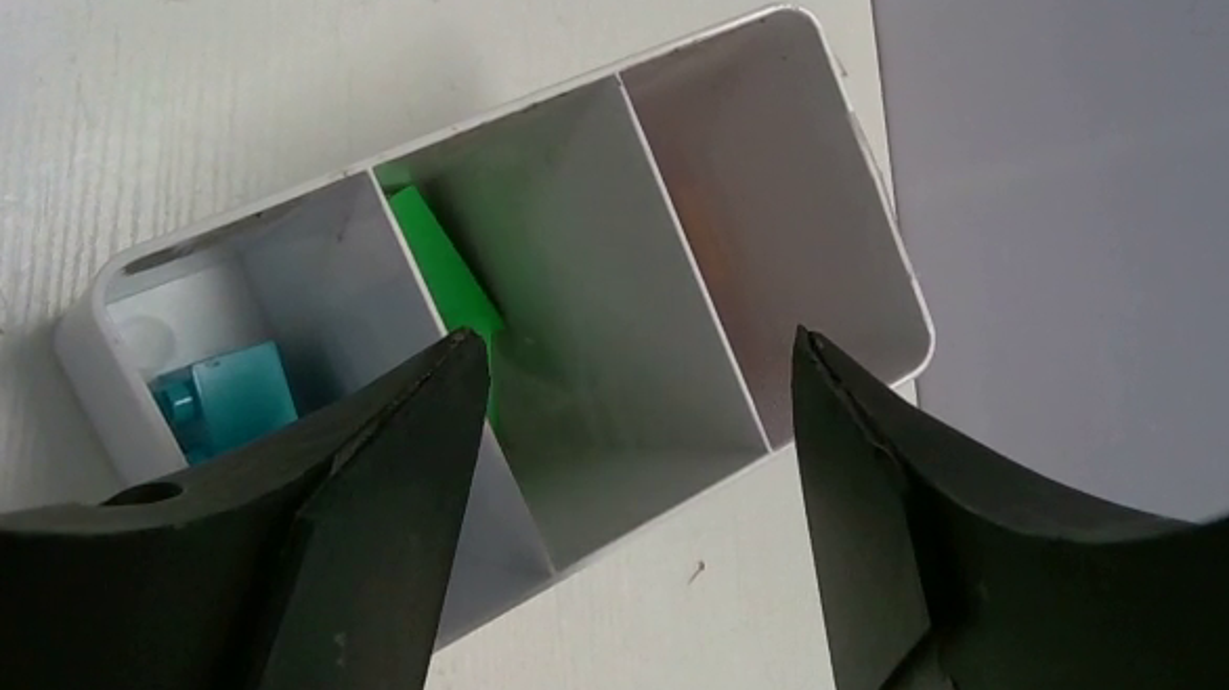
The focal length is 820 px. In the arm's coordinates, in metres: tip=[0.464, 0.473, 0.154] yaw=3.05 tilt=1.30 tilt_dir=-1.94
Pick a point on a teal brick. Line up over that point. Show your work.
Teal brick: at (223, 395)
Where the gripper would land: (342, 407)
Offset right in the picture ≈ -0.042 m
Offset up in the picture ≈ -0.004 m
Picture right, in the arm's axes = (cos(yaw), sin(yaw)) = (cos(3.05), sin(3.05)) = (-0.996, 0.091)
Picture up, in the arm's axes = (-sin(yaw), cos(yaw)) = (-0.091, -0.996)
Move = offset right * picture right + offset up * picture up = -0.042 * (-0.996, 0.091) + (-0.004) * (-0.091, -0.996) = (0.042, 0.000) m
Goal = tip + move = (0.464, 0.473) + (0.042, 0.000) = (0.506, 0.473) m
Distance to move = sqrt(0.042^2 + 0.000^2) = 0.042 m
Lined up already (within 0.02 m)? 0.042 >= 0.02, so no
